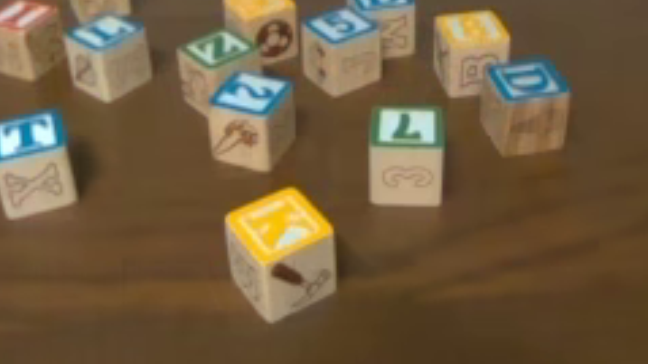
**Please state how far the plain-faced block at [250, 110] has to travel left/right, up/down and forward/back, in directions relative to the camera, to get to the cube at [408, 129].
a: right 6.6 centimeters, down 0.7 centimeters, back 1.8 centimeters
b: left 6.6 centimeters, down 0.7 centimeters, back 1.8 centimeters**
a: right 6.6 centimeters, down 0.7 centimeters, back 1.8 centimeters

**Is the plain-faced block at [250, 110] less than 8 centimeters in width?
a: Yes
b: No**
a: Yes

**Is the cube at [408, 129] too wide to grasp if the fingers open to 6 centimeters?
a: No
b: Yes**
a: No

